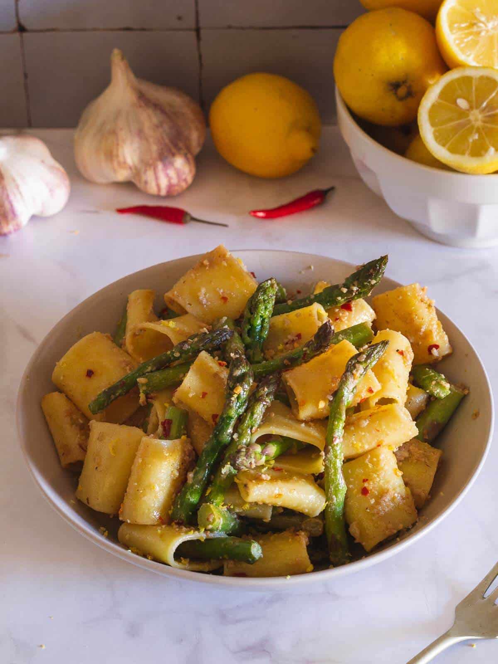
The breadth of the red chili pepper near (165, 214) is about 1 centimetre.
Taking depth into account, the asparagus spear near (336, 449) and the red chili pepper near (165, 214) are 25 centimetres apart.
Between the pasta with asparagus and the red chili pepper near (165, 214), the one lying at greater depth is the red chili pepper.
